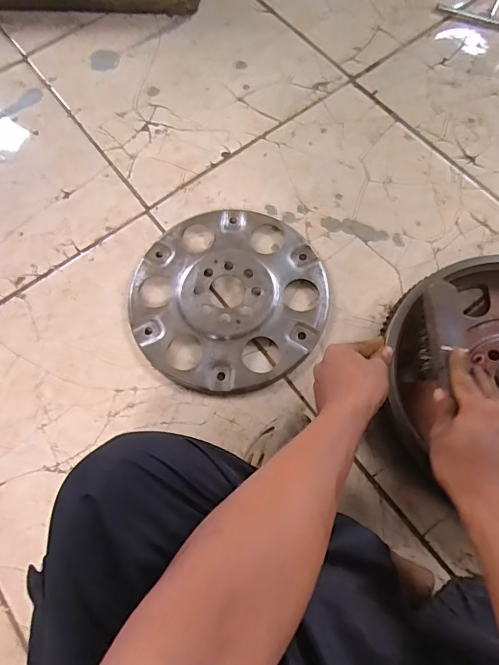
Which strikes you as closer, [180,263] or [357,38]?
[180,263]

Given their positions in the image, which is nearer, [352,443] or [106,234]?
[352,443]

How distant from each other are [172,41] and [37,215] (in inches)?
14.83

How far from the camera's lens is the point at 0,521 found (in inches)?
21.35

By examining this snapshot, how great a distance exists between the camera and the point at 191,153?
0.706m

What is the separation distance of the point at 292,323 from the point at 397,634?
1.131ft

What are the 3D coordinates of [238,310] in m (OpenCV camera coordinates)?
(-0.014, -0.029, 0.607)

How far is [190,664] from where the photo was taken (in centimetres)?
23.0

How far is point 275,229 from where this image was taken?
0.651 m

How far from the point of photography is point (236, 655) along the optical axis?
0.246 meters

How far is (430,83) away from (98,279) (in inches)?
23.65

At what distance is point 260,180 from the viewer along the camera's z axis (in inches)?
27.13

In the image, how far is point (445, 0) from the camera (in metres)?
0.800

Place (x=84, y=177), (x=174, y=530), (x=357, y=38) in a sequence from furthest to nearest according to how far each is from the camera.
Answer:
(x=357, y=38) > (x=84, y=177) > (x=174, y=530)

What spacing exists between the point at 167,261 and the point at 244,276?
0.111 metres

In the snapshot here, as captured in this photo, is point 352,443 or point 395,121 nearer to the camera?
point 352,443

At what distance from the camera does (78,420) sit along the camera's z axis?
1.900 feet

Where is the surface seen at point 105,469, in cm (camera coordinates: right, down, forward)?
(-10.4, 9.8, 33.0)

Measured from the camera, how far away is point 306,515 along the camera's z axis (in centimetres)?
31.7

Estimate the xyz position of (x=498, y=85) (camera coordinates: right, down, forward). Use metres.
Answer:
(0.391, -0.388, 0.720)

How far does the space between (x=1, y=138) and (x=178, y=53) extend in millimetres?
323

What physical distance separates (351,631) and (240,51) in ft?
2.697

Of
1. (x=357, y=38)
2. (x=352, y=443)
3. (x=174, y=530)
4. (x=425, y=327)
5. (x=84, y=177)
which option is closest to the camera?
(x=174, y=530)
